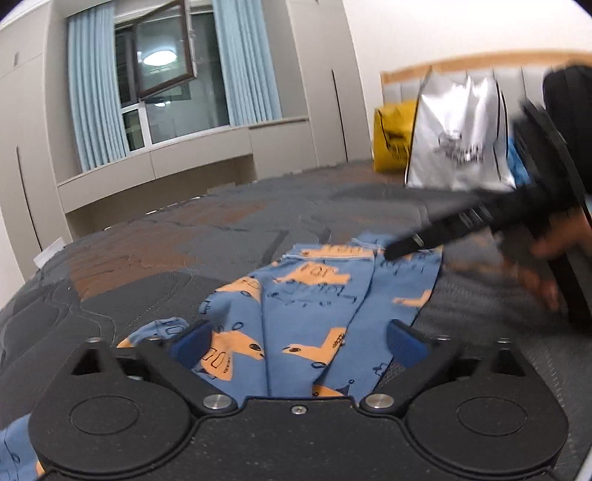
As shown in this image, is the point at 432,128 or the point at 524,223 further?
the point at 432,128

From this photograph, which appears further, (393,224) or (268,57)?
(268,57)

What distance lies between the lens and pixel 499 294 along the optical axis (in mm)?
227

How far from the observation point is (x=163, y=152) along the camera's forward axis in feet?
4.900

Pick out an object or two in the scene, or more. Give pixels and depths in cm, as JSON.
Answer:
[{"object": "yellow bag", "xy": [392, 137], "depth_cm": 82.7}, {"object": "silver bag", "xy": [459, 137], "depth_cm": 56.9}]

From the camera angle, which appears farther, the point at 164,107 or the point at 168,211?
the point at 164,107

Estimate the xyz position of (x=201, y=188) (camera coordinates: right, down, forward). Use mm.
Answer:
(-773, -517, 2037)

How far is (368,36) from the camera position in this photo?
1.602 metres

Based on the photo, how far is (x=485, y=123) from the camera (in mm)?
545

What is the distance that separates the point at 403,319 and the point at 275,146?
1.801 metres

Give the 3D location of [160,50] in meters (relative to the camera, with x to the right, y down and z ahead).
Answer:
(-1.252, -1.830, 1.737)

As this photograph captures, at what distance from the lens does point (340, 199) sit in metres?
0.719

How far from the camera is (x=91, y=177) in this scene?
4.298 feet

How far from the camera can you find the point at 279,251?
1.466 ft

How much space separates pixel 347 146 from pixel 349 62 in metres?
0.736

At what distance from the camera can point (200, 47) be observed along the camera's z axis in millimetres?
2044

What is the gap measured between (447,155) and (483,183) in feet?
0.399

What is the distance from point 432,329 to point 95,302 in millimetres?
486
